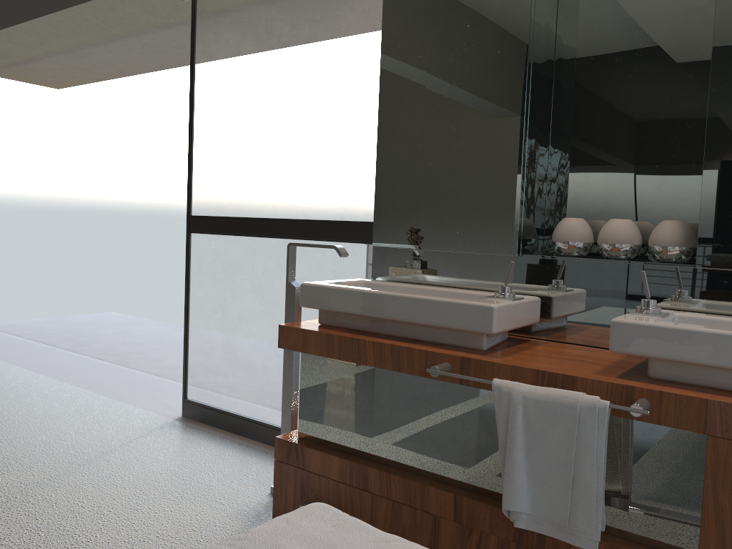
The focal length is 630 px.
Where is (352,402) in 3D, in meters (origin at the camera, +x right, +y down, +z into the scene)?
(-0.05, 0.44, 2.09)

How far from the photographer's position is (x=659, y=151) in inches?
82.8

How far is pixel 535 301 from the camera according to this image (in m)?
2.03

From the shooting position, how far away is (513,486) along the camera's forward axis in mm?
1585

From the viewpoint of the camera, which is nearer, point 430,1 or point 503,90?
point 503,90

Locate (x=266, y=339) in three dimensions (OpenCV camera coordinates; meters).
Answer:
(-0.85, 0.61, 5.43)

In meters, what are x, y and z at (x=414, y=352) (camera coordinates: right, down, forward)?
(0.14, 0.25, 1.88)

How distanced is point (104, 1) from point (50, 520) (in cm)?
290

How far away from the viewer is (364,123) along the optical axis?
17.0 feet

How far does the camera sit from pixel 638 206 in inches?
84.4

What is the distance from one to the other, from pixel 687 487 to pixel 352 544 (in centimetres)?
102

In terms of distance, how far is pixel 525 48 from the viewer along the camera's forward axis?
2.12 m

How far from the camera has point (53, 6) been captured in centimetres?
396

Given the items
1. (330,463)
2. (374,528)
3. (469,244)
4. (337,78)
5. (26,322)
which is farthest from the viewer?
(26,322)

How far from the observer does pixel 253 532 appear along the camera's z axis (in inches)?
34.5

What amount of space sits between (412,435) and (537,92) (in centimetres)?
124

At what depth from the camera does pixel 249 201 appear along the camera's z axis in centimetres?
568

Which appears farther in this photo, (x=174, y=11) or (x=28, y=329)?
(x=28, y=329)

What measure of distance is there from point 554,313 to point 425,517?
773 millimetres

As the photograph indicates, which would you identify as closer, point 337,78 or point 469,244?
point 469,244

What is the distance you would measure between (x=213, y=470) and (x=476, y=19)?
207cm

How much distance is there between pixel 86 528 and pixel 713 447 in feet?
6.36

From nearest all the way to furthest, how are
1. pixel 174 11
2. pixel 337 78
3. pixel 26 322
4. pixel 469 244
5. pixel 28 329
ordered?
pixel 469 244 < pixel 174 11 < pixel 337 78 < pixel 28 329 < pixel 26 322
